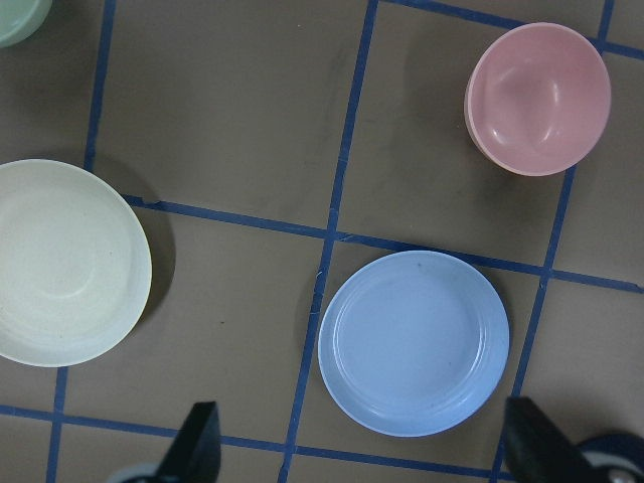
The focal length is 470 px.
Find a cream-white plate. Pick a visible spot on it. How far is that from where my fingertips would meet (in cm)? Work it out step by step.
Where the fingertips would meet: pixel (358, 410), depth ≈ 16.0 cm
Cream-white plate: pixel (70, 262), depth ≈ 46.6 cm
Ahead = object depth - fingertip depth = 46.6 - 16.0 = 30.6 cm
Right of the fingertips ≈ -26.4 cm
Down from the fingertips ≈ -3.7 cm
Total distance = √(ahead² + right² + down²) = √(30.6² + (-26.4)² + (-3.7)²) = 40.6 cm
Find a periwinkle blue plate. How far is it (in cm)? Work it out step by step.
Location: (413, 342)
Edges: (318, 344), (508, 344)
Apparent size = 508 - 318 = 190 px
Actual size ≈ 20.1 cm
Distance = focal length · actual size / apparent size = 470 · 20.1 / 190 = 49.7 cm
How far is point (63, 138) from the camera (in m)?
0.46
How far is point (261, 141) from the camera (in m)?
0.47
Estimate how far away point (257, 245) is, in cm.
48.3
